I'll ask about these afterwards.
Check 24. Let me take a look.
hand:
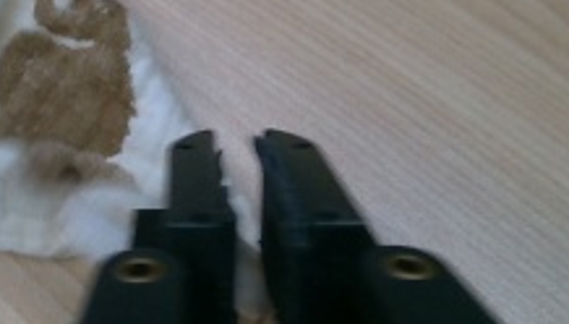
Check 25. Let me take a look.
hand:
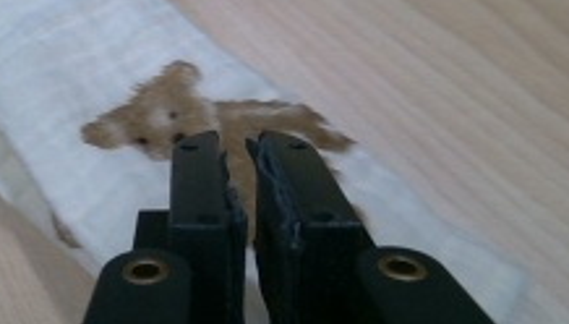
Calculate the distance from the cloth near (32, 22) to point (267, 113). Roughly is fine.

8 cm

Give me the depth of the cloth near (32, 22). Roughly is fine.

16 cm

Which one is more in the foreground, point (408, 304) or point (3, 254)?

point (408, 304)

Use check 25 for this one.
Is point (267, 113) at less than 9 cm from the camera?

nope

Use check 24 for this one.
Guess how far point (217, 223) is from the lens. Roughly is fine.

8 cm

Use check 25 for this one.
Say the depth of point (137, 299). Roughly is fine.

6 cm

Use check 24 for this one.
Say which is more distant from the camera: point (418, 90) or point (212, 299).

point (418, 90)

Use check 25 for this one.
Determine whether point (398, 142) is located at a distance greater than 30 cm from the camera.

nope

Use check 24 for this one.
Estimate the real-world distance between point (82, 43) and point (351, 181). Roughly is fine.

7 cm

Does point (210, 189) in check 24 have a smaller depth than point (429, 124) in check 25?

yep

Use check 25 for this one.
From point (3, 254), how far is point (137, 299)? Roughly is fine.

10 cm

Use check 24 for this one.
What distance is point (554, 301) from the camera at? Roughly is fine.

14 cm

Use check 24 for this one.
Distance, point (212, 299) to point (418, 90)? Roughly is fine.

10 cm

